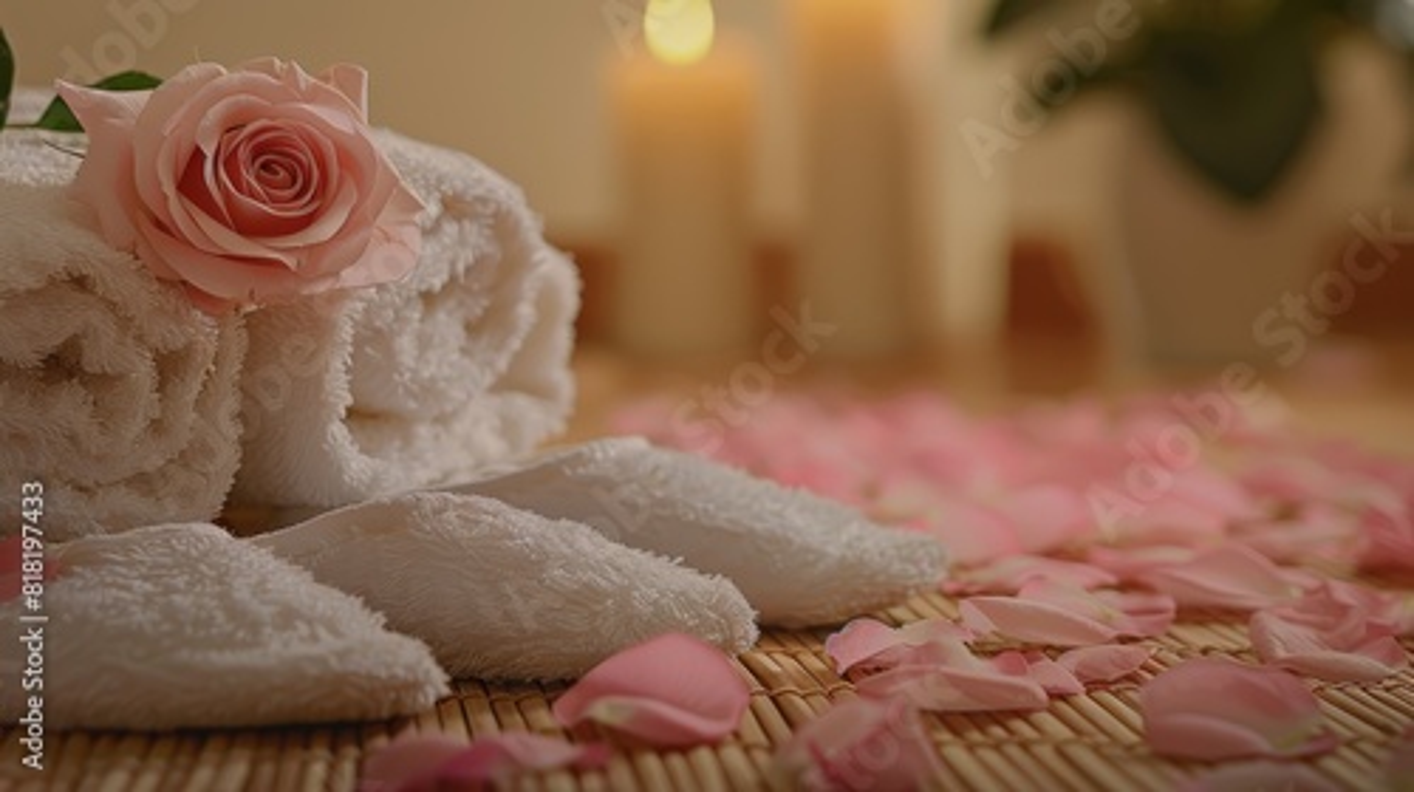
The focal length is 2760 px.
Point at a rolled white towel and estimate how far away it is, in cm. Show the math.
Location: (417, 354)
Opposite edges: (238, 502), (538, 236)
Apparent size = √((538 - 238)² + (502 - 236)²) = 401 px
Actual size ≈ 10.7 cm
Depth = focal length · actual size / apparent size = 2760 · 10.7 / 401 = 73.6 cm
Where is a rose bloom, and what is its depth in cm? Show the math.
Location: (247, 182)
Opposite edges: (89, 145), (417, 224)
Apparent size = √((417 - 89)² + (224 - 145)²) = 337 px
Actual size ≈ 8.1 cm
Depth = focal length · actual size / apparent size = 2760 · 8.1 / 337 = 66.3 cm
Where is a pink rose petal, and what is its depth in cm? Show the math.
Location: (954, 688)
Opposite edges: (858, 683), (1044, 694)
Apparent size = √((1044 - 858)² + (694 - 683)²) = 186 px
Actual size ≈ 4.3 cm
Depth = focal length · actual size / apparent size = 2760 · 4.3 / 186 = 63.8 cm
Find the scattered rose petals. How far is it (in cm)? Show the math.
Location: (1067, 615)
Opposite edges: (960, 612), (1172, 615)
Apparent size = √((1172 - 960)² + (615 - 612)²) = 212 px
Actual size ≈ 5.4 cm
Depth = focal length · actual size / apparent size = 2760 · 5.4 / 212 = 70.3 cm
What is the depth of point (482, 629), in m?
0.646
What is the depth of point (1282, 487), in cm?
97.0
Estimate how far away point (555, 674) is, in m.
0.650
